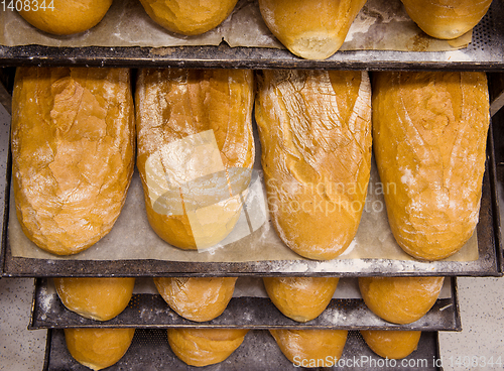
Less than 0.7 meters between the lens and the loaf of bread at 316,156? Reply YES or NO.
YES
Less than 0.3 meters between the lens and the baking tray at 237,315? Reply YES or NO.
NO
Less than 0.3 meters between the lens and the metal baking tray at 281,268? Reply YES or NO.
NO
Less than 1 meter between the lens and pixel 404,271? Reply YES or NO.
YES
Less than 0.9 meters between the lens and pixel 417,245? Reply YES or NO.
YES
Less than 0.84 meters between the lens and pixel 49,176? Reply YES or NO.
YES
